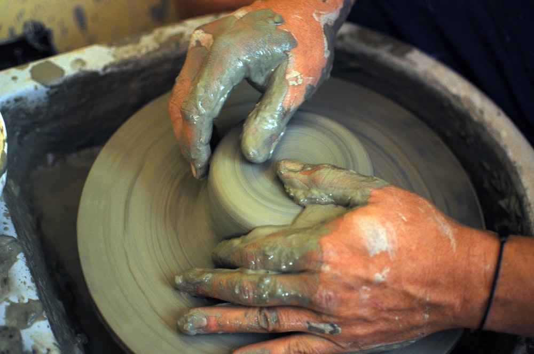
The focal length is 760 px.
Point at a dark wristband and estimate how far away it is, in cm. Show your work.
Position in the image: (502, 241)
Endpoints: (481, 329), (505, 227)
Span in pixels = √((505 − 481)² + (329 − 227)²) = 105 px
Real span ≈ 6.4 cm
Distance = focal length × real span / span in pixels = 760 × 6.4 / 105 = 46.3 cm
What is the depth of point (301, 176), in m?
0.456
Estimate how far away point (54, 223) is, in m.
0.582
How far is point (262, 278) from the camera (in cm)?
42.4
